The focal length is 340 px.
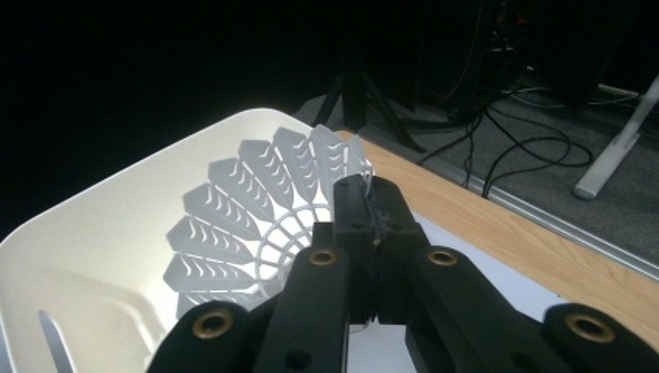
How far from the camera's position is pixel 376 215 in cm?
8.9

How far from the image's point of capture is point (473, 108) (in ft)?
5.294

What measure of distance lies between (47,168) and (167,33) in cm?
55.0

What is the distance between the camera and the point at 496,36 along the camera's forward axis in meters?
1.602

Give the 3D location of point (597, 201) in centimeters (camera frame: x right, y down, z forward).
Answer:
(99.1, 5.3, 123.1)

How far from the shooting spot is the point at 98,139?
1065mm

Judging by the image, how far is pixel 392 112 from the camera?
1.476m

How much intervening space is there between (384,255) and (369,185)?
0.037 m

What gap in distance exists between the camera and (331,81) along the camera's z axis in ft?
5.194

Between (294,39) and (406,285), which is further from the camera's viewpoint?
(294,39)

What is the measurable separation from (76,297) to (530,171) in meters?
1.514

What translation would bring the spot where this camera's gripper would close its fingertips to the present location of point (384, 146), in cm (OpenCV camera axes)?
(25.0, -19.2, 144.0)

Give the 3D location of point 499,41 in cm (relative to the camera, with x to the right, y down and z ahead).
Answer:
(81.6, -69.3, 159.4)

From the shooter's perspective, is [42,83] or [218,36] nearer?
[42,83]

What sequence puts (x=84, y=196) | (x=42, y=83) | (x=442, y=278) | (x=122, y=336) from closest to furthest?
(x=442, y=278)
(x=84, y=196)
(x=122, y=336)
(x=42, y=83)

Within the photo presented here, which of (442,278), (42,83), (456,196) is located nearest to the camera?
(442,278)

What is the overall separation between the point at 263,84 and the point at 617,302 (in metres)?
1.289

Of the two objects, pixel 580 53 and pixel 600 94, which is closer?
pixel 580 53

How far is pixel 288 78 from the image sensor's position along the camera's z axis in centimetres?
143.9

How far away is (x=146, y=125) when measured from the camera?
1144 millimetres

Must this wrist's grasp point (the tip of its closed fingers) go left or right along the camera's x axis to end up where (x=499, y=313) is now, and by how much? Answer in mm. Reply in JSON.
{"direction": "right", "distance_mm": 20}

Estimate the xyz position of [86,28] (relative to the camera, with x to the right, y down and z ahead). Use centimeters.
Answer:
(-66.5, -43.4, 91.9)

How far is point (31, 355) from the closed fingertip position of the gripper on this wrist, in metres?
0.224

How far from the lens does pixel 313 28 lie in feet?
4.605

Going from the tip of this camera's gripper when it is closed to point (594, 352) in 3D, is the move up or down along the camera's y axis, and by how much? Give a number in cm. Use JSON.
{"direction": "down", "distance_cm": 1.7}

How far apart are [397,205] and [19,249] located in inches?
11.98

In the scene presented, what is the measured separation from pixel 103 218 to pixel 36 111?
0.901 metres
